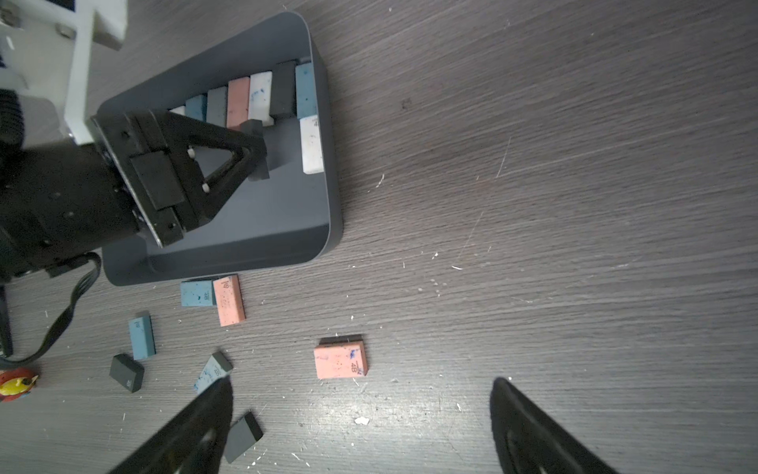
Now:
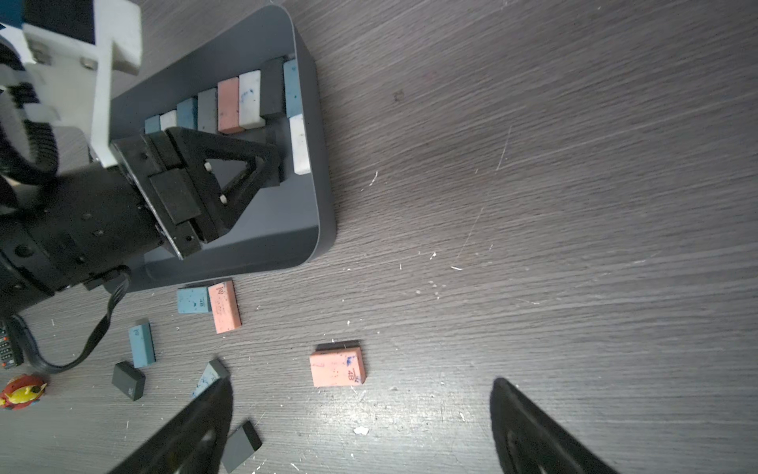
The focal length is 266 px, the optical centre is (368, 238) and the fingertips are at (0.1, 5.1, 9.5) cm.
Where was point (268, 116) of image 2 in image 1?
[277, 116]
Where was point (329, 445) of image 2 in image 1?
[330, 435]
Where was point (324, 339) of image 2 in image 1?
[328, 333]
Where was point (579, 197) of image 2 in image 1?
[571, 205]
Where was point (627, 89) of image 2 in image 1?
[615, 109]
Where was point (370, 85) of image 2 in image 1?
[379, 92]
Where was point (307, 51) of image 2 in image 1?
[319, 56]
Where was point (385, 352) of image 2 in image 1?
[387, 346]
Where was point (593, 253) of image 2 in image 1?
[582, 256]
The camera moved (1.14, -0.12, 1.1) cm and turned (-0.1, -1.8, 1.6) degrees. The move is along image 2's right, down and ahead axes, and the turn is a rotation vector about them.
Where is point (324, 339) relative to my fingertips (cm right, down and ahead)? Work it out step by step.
In image 1: (328, 333)
Lens distortion: small
With the camera's turn undone = (328, 333) rotated by (0.1, 1.8, -1.6) degrees = (339, 333)
Disparity in x = 339 − 324 = 15 px
Pixels from centre = 339 − 368 = -29 px
Depth = (focal length × move right − pixels from centre × move ahead) / disparity = (266 × 1.14 − (-29) × 1.1) / 15 = (303.24 − (-31.9)) / 15 = 335.14 / 15 = 22.3 cm
Right of the camera ≈ -3.7 cm
Down from the camera ≈ 7.9 cm
Offset = (right, down, depth) − fingertips = (-3.7, 7.9, 22.3) − (0.1, 5.1, 9.5) = (-3.8, 2.8, 12.8) cm
Between the fingers? no
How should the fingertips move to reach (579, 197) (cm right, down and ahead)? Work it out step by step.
In image 1: (571, 205)
Lens distortion: small
With the camera's turn undone = (571, 205) rotated by (0.1, 1.8, -1.6) degrees = (584, 198)
Disparity in x = 584 − 579 = 5 px, too small to triangulate
Depth ≈ 16.4 cm
Right of the camera ≈ 13.1 cm
Down from the camera ≈ -2.3 cm
Offset = (right, down, depth) − fingertips = (13.1, -2.3, 16.4) − (0.1, 5.1, 9.5) = (13.0, -7.4, 6.9) cm
Between the fingers? no
